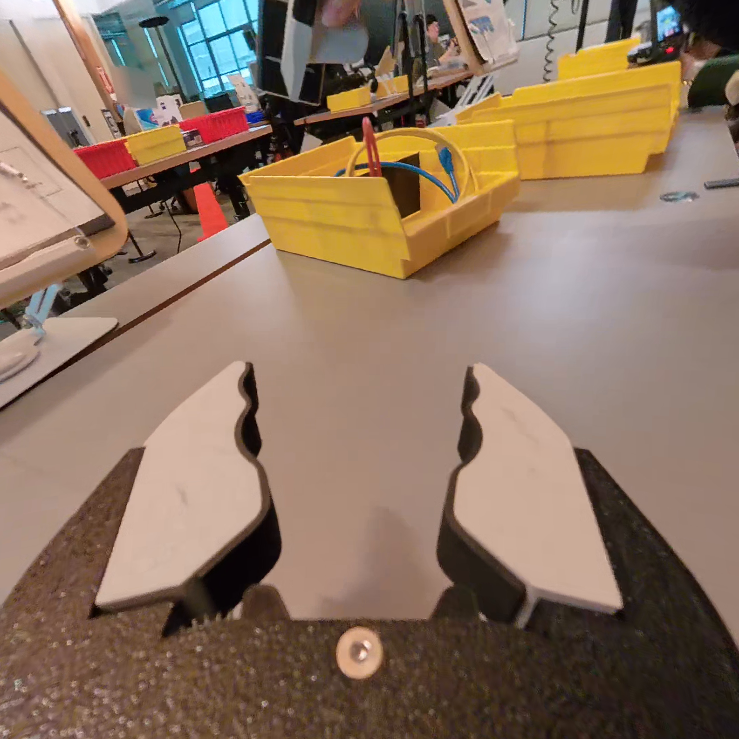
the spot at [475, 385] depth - 0.116 m.
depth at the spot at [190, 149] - 1.802 m.
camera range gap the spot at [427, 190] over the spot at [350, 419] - 0.301 m.
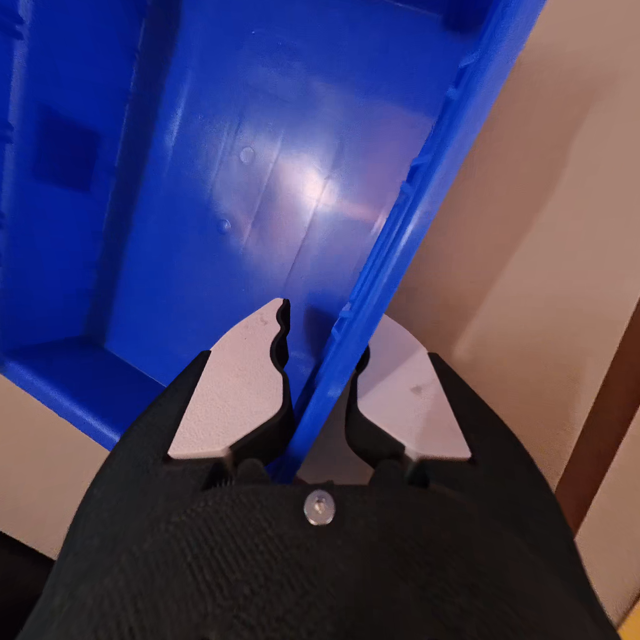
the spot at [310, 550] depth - 0.045 m.
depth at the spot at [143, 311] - 0.203 m.
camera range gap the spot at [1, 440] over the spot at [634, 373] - 0.141 m.
